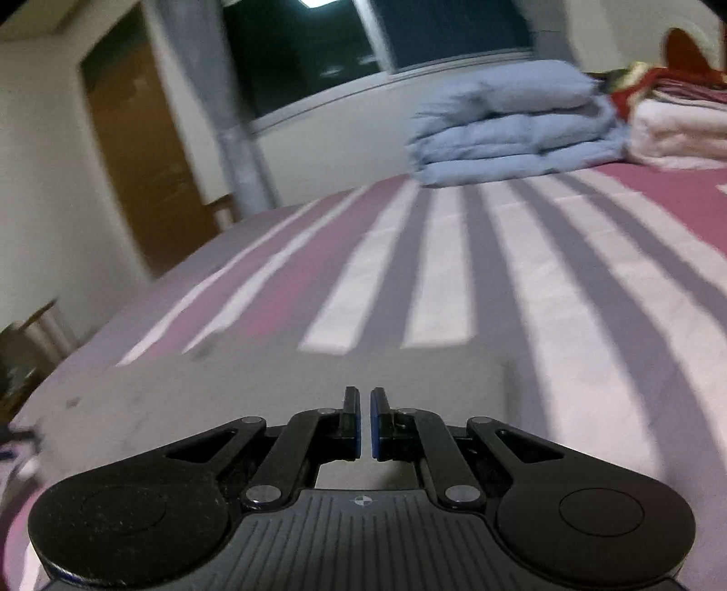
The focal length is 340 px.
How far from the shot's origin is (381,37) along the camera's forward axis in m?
1.264

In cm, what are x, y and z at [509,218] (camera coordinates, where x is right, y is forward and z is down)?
(21.1, 45.5, -14.2)

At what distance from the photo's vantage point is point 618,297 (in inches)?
9.36

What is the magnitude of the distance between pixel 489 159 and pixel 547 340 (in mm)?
596

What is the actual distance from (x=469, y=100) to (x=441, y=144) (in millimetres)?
129

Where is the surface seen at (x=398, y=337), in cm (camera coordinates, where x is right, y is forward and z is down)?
(2.7, 29.6, 2.0)

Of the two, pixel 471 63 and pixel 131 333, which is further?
pixel 471 63

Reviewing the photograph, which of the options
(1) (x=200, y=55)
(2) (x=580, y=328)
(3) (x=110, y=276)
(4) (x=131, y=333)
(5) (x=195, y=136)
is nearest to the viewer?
(2) (x=580, y=328)

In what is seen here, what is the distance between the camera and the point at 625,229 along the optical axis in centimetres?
32.6

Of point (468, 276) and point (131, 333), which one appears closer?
point (468, 276)

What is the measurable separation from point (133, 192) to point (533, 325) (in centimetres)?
251.2

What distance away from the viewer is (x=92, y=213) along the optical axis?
5.702 feet

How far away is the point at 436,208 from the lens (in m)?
0.597

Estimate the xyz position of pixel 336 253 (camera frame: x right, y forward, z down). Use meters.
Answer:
(-0.051, 0.551, -0.101)

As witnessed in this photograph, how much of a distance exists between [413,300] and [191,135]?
76.94 inches

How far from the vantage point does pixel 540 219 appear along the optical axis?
420mm

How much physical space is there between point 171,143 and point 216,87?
506mm

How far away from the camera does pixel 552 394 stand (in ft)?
0.626

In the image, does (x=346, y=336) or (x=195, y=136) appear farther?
(x=195, y=136)

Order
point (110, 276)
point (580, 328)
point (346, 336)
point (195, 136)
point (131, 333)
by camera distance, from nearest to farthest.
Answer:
1. point (580, 328)
2. point (346, 336)
3. point (131, 333)
4. point (195, 136)
5. point (110, 276)

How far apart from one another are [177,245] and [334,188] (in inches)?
46.02

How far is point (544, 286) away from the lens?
29.1 centimetres

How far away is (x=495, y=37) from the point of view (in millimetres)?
1157
